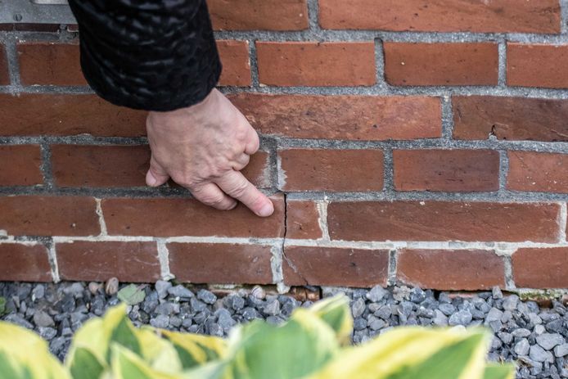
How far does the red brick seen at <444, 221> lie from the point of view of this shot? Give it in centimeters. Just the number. 102
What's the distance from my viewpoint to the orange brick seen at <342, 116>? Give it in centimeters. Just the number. 97
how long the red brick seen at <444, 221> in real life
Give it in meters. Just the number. 0.22
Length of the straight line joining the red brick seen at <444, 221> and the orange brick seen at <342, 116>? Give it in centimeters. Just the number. 14
